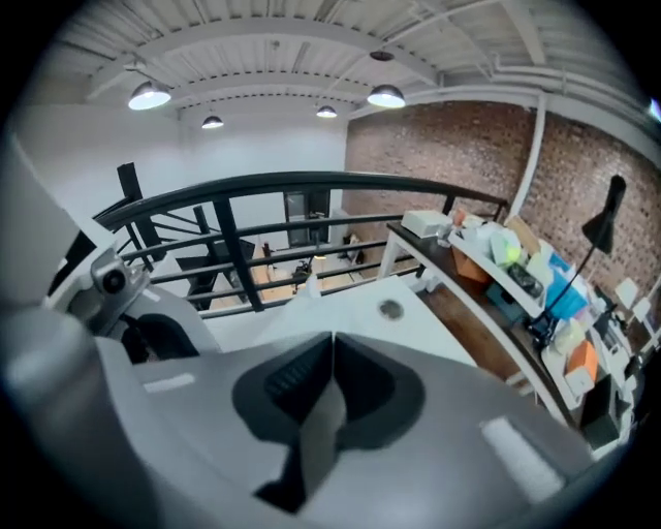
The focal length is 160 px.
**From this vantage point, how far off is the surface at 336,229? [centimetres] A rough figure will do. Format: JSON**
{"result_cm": 633}

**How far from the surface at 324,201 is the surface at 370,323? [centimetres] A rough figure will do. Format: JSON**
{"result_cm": 664}

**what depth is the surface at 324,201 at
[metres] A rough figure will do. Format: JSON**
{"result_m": 6.44}

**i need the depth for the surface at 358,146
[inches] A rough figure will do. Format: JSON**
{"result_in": 175}

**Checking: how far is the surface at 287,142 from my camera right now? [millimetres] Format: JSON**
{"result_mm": 4353}

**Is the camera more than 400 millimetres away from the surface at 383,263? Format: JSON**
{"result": true}

